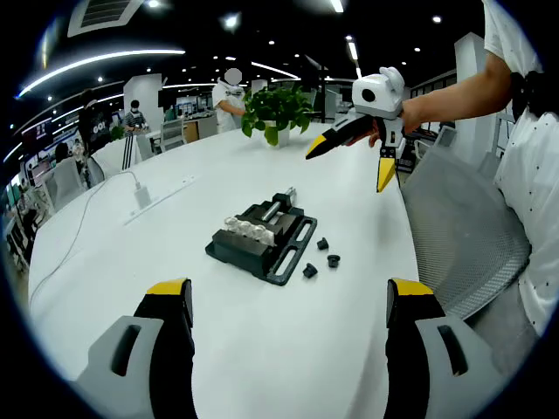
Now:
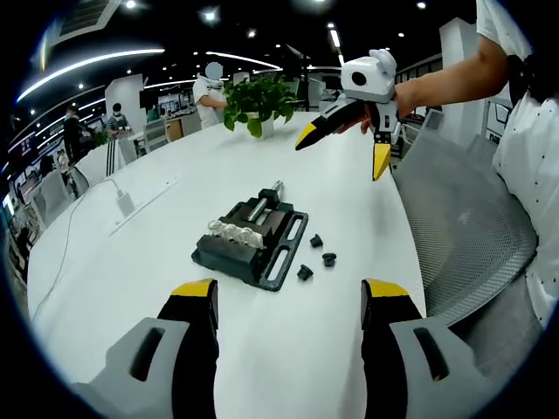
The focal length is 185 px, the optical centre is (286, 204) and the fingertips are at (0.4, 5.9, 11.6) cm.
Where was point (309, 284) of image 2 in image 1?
[313, 281]
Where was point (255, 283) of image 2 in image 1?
[263, 277]
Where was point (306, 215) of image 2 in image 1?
[315, 220]
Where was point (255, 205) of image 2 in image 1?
[268, 207]
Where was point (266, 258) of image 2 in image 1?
[275, 256]
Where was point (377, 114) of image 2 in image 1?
[384, 130]
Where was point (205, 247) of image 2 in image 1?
[220, 240]
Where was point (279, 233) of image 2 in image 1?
[289, 234]
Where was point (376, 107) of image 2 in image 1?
[383, 123]
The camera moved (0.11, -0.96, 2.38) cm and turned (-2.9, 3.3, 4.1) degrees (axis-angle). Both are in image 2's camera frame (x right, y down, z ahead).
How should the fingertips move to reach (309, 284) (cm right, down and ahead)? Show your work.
In image 1: (313, 281)
Lens distortion: small
Corrected for the turn = (313, 281) rotated by (2.9, -3.3, -4.1) degrees = (307, 268)
Parallax in y = 268 - 284 = -16 px
Pixels from centre = 268 - 204 = 64 px
Depth = (focal length · move down - pixels from centre · move ahead) / parallax = (185 · (-0.96) - 64 · 2.38) / (-16) = (-177.6 - 152.32) / (-16) = -329.92 / (-16) = 20.6 cm
Right of the camera ≈ 2.8 cm
Down from the camera ≈ 9.6 cm
From the fingertips = (right, down, depth) - fingertips = (2.8, 9.6, 20.6) - (0.4, 5.9, 11.6) = (2.4, 3.7, 9.0) cm
Is that point where the fingertips would close? no
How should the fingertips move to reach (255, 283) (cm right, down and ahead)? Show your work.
In image 1: (263, 277)
Lens distortion: too large to triangulate
Estimated depth ≈ 20.2 cm
Right of the camera ≈ -3.7 cm
Down from the camera ≈ 9.4 cm
From the fingertips = (right, down, depth) - fingertips = (-3.7, 9.4, 20.2) - (0.4, 5.9, 11.6) = (-4.1, 3.5, 8.6) cm
Is that point where the fingertips would close? no
